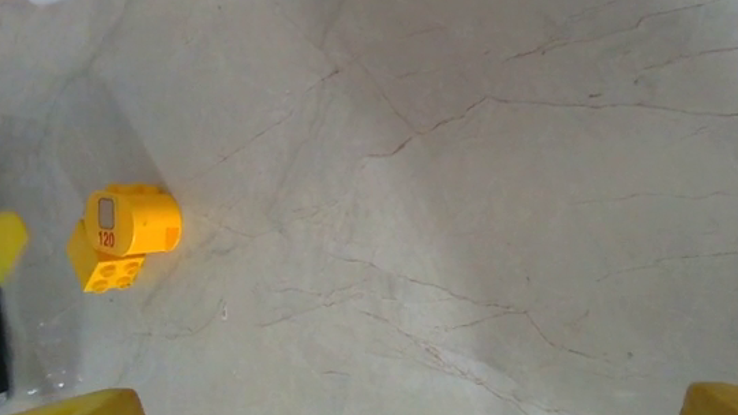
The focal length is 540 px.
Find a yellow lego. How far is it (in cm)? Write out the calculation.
Position in the image: (100, 272)
Edges: (67, 246), (132, 283)
Size in pixels = √((132 - 67)² + (283 - 246)²) = 75 px
Physical size ≈ 5.0 cm
Depth = focal length × physical size / size in pixels = 540 × 5.0 / 75 = 36.0 cm
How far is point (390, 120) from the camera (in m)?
0.243
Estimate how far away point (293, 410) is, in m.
0.289
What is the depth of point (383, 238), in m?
0.248
